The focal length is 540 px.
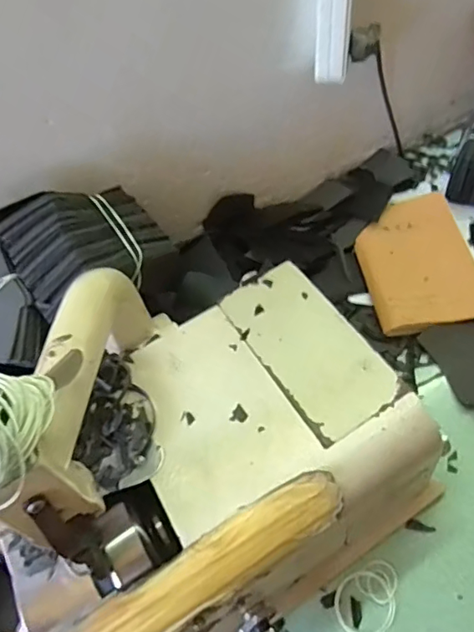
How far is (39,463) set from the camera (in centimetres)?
30.9

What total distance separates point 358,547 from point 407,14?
1.969ft

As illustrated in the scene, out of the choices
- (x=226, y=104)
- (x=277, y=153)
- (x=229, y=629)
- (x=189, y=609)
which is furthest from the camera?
(x=277, y=153)

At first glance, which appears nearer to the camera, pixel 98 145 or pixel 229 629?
pixel 229 629

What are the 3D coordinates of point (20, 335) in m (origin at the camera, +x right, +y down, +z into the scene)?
(-0.196, 0.017, 0.494)

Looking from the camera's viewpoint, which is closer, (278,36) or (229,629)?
(229,629)

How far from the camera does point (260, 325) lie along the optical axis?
1.690ft

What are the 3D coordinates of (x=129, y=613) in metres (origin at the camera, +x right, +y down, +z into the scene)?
(-0.075, 0.209, 0.397)

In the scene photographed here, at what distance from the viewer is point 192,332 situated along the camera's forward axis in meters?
0.52

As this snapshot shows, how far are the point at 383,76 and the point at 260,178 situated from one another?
0.683ft

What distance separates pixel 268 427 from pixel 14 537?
0.714ft

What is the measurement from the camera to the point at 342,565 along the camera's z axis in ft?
1.71

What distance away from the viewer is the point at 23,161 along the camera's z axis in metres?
0.54

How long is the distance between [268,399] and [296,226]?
0.31m

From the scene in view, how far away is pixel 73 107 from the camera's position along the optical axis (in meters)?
0.53

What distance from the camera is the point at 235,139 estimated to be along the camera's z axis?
2.131 feet

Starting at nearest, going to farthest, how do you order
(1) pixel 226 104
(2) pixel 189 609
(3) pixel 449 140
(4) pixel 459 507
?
(2) pixel 189 609, (4) pixel 459 507, (1) pixel 226 104, (3) pixel 449 140

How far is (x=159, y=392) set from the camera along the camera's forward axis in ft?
1.60

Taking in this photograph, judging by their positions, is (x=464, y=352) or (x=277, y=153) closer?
(x=464, y=352)

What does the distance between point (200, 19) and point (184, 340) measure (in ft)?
1.07

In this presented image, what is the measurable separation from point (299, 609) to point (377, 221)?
469 millimetres

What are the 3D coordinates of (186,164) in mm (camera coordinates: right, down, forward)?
(-61, -183, 638)

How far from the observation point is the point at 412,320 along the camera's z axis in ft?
2.07
